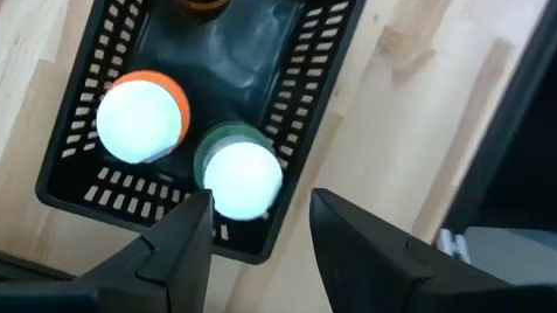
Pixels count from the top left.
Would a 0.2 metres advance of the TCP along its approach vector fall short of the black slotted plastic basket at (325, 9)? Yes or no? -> No
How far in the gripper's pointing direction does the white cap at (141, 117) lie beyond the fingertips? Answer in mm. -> 14
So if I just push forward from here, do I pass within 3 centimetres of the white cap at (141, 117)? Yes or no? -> No
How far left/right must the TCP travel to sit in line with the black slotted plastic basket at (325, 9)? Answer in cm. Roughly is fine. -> right: 4
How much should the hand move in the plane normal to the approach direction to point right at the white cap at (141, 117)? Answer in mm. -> left: 37, up: 21
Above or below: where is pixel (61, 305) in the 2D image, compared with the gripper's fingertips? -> Below
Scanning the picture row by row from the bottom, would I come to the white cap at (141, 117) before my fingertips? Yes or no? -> No
